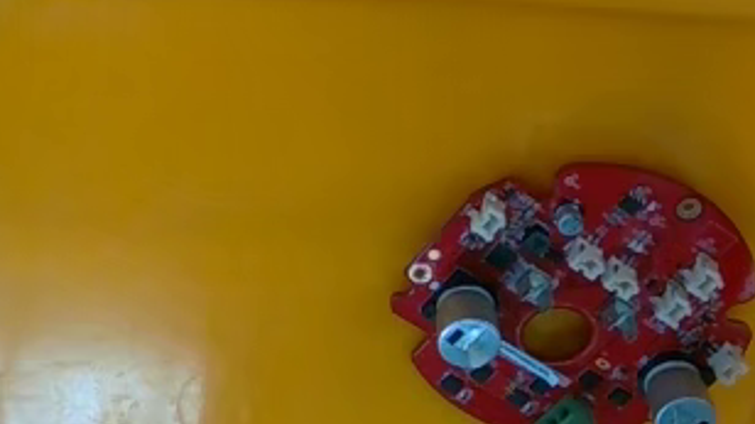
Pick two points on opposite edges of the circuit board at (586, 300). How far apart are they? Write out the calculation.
Actual span ≈ 8.6 cm
Edge pixels: (403, 290), (731, 308)
Span in the image = √((731 - 403)² + (308 - 290)²) = 328 px
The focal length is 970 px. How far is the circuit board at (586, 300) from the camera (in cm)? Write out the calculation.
Distance = focal length · actual span / span in the image = 970 · 8.6 / 328 = 25.4 cm
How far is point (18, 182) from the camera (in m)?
0.248
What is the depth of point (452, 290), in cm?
25.0
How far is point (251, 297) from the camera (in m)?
0.262
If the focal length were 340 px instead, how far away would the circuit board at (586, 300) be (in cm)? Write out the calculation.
Distance = focal length · actual span / span in the image = 340 · 8.6 / 328 = 8.9 cm
